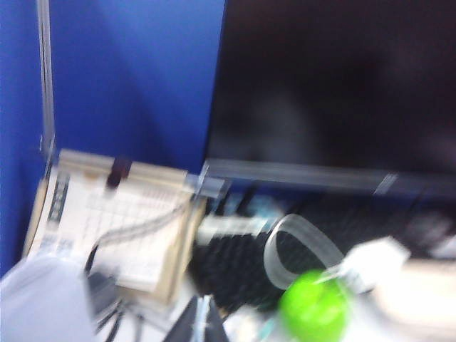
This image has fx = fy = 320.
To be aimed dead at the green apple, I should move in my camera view down.
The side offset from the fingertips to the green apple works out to 0.097 m right.
